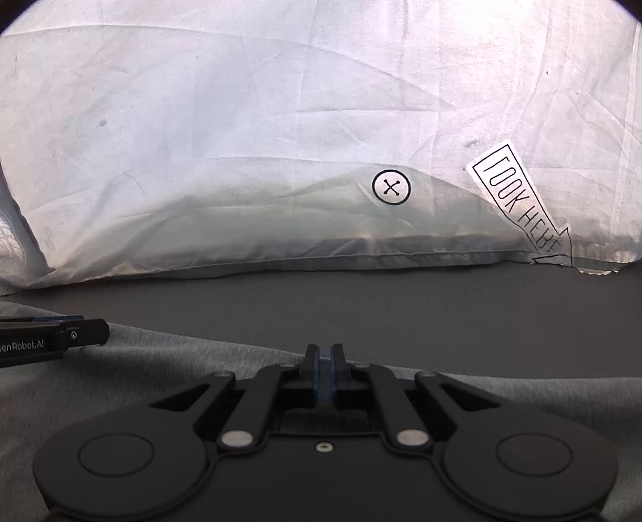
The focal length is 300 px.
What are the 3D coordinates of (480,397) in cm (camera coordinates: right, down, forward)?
(4.2, 3.2, 7.1)

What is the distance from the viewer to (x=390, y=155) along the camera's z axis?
0.672 ft

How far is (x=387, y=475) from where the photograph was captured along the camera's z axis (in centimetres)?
4.6

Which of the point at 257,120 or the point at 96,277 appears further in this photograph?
the point at 96,277

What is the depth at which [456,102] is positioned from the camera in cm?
16.9

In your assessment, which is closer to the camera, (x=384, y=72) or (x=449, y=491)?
(x=449, y=491)

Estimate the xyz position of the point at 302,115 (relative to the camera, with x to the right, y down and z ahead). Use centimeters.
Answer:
(-1.9, -11.4, 18.3)

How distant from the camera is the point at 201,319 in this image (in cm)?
19.7

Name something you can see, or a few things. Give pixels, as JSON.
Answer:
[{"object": "cloth", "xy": [161, 382]}]

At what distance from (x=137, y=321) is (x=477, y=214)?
288mm

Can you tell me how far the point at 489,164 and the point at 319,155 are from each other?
13.8cm

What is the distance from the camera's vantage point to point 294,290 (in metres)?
0.215

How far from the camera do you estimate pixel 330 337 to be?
184 mm

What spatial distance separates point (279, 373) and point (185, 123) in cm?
15.8

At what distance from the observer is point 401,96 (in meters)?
0.174

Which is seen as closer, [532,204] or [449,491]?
[449,491]

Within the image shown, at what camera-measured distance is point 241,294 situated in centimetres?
21.3

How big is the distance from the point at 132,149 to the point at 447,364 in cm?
24.6
